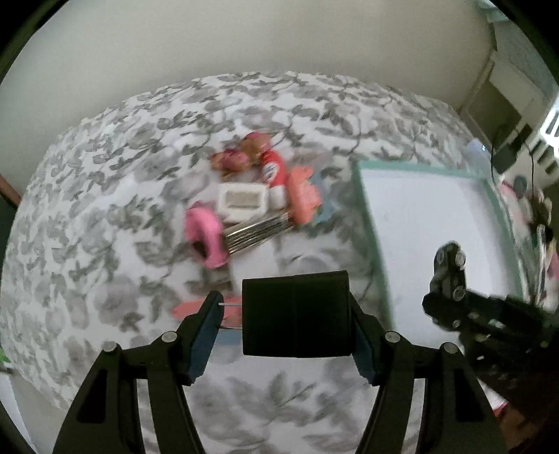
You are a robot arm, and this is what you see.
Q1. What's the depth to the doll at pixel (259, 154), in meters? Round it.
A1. 0.24 meters.

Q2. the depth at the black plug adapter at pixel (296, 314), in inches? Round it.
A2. 4 inches.

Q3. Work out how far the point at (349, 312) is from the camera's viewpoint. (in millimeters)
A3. 89 millimeters.

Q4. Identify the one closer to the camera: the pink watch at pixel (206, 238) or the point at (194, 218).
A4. The pink watch at pixel (206, 238).

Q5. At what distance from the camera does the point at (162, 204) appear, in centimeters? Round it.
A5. 24 centimeters.

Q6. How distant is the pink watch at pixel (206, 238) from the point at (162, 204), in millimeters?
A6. 113 millimeters.

